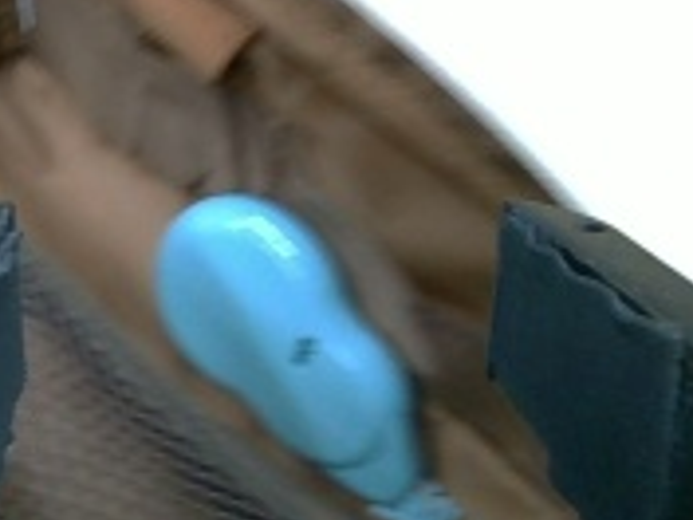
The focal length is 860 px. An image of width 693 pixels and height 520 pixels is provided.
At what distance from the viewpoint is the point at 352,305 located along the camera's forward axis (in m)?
0.19

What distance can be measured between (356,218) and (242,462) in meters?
0.05

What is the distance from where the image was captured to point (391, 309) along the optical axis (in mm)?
187

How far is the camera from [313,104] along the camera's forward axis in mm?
160

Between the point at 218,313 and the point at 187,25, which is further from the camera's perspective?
the point at 218,313

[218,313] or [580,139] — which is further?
[580,139]

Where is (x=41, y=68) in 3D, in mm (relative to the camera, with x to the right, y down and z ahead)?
(-85, -53, 226)

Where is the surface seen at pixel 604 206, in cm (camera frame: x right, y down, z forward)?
(6.9, -1.5, 25.4)

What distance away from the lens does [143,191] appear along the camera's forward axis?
0.752ft

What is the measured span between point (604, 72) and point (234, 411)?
148 millimetres

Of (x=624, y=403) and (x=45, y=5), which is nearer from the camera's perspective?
(x=624, y=403)

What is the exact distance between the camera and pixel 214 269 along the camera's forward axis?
195mm

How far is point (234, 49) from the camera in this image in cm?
15.1

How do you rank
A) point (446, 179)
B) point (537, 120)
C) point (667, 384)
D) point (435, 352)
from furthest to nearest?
point (537, 120)
point (435, 352)
point (446, 179)
point (667, 384)

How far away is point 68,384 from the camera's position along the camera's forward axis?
15.9cm

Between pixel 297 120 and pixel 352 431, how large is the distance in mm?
69

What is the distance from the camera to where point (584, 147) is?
25.8cm

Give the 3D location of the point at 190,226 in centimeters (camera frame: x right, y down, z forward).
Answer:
(-3.6, -0.8, 19.6)

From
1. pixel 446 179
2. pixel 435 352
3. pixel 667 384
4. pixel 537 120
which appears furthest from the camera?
pixel 537 120

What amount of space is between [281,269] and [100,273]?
2.38 inches

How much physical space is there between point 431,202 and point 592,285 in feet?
0.23

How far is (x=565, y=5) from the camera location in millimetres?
272

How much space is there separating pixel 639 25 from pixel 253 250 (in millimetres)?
152
